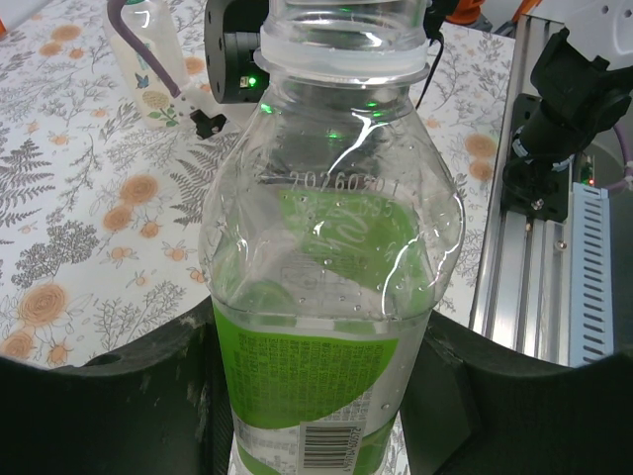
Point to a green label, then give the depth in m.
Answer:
(297, 374), 0.085 m

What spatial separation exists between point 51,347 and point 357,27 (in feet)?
1.268

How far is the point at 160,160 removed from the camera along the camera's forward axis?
449mm

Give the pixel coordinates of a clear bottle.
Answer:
[161,40]

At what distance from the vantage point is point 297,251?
0.075 m

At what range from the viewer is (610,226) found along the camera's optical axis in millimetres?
427

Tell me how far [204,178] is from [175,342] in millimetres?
379

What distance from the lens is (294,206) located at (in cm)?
7.6

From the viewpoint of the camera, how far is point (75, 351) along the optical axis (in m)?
0.337

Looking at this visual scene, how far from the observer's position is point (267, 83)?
0.725ft

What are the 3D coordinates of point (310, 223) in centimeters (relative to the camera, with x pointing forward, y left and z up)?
(7.5, 0.1, 0.3)

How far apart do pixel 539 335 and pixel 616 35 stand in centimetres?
26.5

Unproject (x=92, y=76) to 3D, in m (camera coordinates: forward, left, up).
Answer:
(0.519, 0.298, 0.219)

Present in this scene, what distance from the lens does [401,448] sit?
0.309 meters

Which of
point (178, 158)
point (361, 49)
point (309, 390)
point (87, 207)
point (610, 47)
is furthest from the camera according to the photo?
point (178, 158)

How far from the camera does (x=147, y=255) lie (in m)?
0.386

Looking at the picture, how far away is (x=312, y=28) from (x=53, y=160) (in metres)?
0.486

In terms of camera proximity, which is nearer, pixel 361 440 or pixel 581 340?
pixel 361 440

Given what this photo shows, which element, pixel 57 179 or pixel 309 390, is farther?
pixel 57 179
